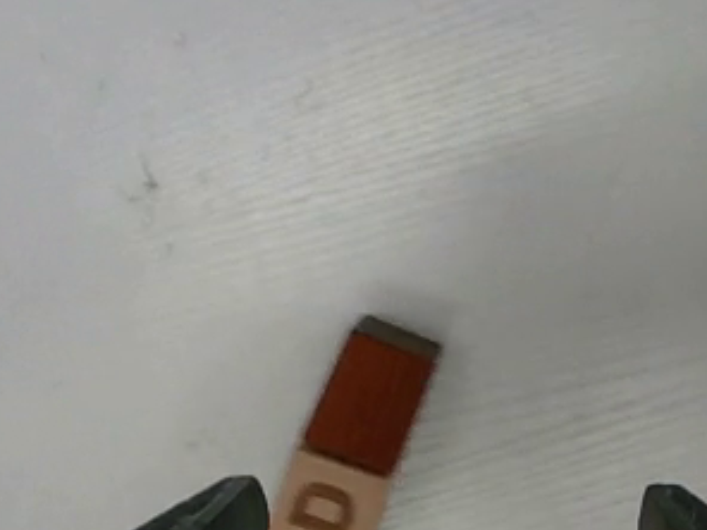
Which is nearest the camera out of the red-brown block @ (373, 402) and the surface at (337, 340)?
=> the red-brown block @ (373, 402)
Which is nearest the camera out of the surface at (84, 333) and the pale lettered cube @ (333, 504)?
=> the pale lettered cube @ (333, 504)
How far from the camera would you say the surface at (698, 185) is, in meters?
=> 0.299 m
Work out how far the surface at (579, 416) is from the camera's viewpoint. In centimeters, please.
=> 31.3 cm
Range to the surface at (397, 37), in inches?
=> 12.2 in
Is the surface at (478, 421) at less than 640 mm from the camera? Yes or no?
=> yes
